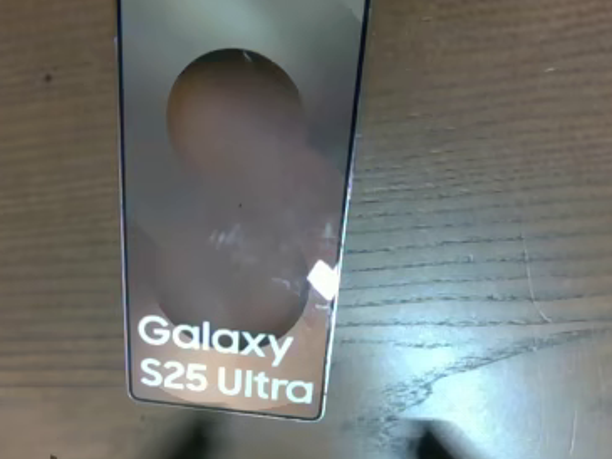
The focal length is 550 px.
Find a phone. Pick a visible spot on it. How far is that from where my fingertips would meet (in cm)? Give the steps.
Where the fingertips would meet: at (324, 449), depth ≈ 9.5 cm
Phone: at (242, 36), depth ≈ 16.3 cm
Forward = object depth - fingertip depth = 16.3 - 9.5 = 6.8 cm
Right of the fingertips ≈ -2.5 cm
Down from the fingertips ≈ -10.0 cm
Straight-line distance = √(forward² + right² + down²) = √(6.8² + (-2.5)² + (-10.0)²) = 12.3 cm
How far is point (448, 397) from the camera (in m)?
0.22
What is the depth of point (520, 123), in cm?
18.1
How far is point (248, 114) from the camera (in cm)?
17.2
